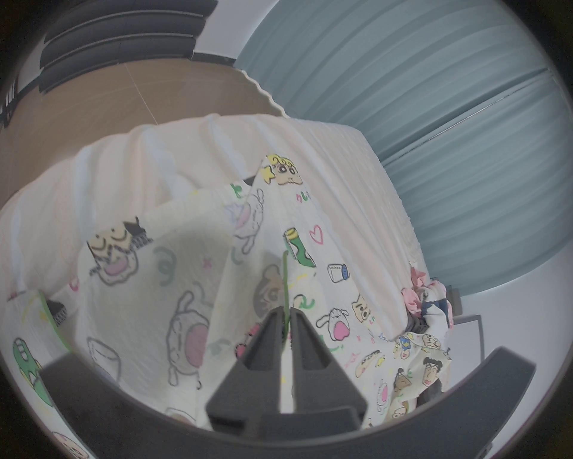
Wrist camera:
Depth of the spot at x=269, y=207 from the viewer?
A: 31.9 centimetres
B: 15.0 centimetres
B
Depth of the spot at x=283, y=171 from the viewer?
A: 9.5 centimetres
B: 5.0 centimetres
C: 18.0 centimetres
C
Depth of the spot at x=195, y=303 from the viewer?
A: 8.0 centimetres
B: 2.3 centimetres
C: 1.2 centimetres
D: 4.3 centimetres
A
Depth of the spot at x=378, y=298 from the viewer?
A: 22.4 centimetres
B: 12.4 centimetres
A
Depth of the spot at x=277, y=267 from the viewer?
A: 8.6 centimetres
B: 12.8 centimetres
B
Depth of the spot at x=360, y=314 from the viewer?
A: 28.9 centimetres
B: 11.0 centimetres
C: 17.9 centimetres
C
